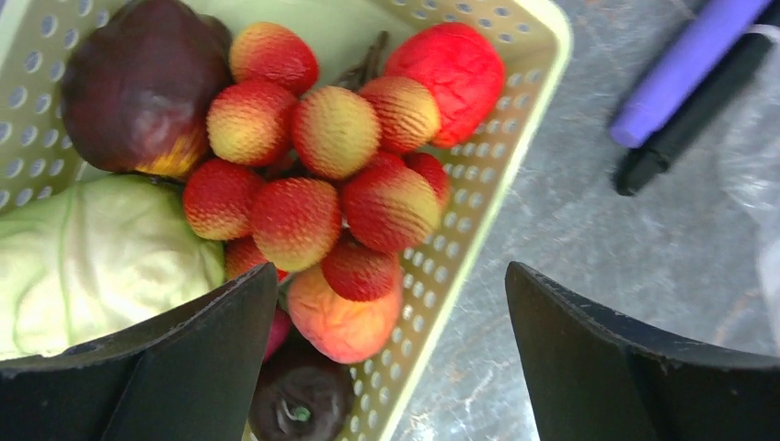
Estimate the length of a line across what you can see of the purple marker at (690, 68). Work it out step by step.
Actual size ≈ 3.4 cm
Edge pixels: (669, 50), (703, 79)
Apparent size = √((703 − 669)² + (79 − 50)²) = 45 px
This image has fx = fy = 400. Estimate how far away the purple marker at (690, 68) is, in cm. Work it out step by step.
Depth = focal length × actual size ÷ apparent size = 400 × 3.4 ÷ 45 = 30.2 cm
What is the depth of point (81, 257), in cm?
14.2
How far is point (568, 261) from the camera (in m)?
0.329
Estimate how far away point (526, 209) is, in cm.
30.8
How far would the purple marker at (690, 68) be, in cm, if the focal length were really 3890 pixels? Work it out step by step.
Depth = focal length × actual size ÷ apparent size = 3890 × 3.4 ÷ 45 = 293.9 cm
